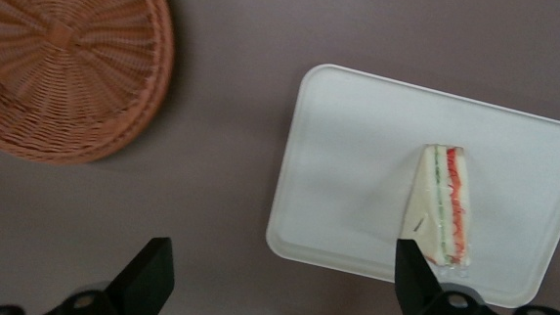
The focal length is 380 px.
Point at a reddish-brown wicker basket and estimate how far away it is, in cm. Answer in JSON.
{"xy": [67, 28], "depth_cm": 44.5}
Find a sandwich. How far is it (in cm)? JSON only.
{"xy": [444, 200], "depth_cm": 43.5}
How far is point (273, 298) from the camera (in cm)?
53.2
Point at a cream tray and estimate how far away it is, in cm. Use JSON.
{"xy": [343, 165], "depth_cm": 48.9}
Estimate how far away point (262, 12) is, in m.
0.452
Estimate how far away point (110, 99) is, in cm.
46.0
